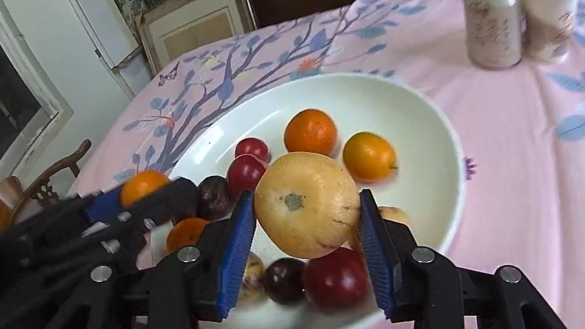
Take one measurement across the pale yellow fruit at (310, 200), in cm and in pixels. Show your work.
Physical size ≈ 3.8 cm
Edge pixels: (271, 240), (343, 168)
Apparent size = √((343 − 271)² + (240 − 168)²) = 102 px
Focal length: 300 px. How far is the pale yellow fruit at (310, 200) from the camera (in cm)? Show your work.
Depth = focal length × physical size / apparent size = 300 × 3.8 / 102 = 11.2 cm
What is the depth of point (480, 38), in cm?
26.0
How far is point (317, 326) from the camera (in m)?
0.147
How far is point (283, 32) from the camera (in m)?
0.511
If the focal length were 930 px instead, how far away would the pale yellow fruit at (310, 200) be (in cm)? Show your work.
Depth = focal length × physical size / apparent size = 930 × 3.8 / 102 = 34.6 cm
